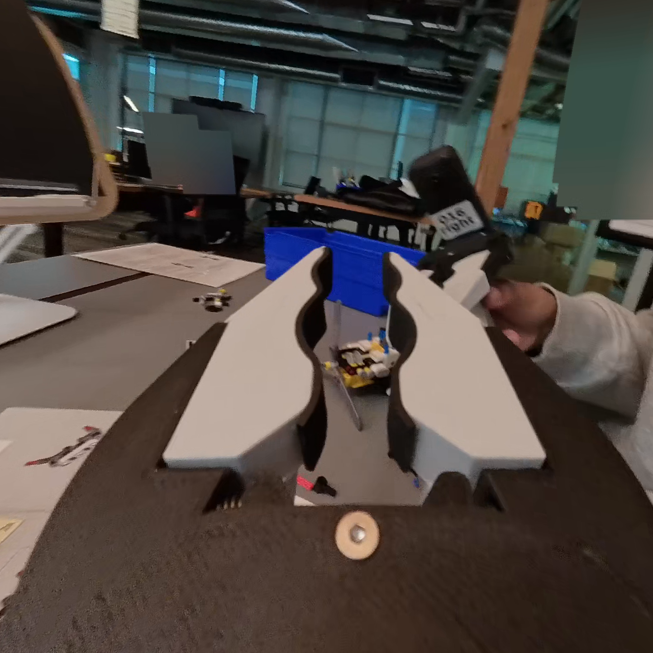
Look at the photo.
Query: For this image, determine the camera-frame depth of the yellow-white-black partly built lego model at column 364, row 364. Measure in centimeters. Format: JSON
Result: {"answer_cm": 36.8}
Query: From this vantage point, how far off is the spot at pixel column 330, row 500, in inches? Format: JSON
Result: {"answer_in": 10.3}
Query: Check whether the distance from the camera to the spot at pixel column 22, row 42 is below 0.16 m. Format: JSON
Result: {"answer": false}
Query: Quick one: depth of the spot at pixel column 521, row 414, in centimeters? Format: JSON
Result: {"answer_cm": 7.0}
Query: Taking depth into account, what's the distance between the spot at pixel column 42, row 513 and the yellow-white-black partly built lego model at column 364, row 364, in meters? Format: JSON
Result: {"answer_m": 0.245}
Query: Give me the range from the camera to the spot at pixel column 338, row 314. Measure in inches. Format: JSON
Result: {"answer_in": 24.0}
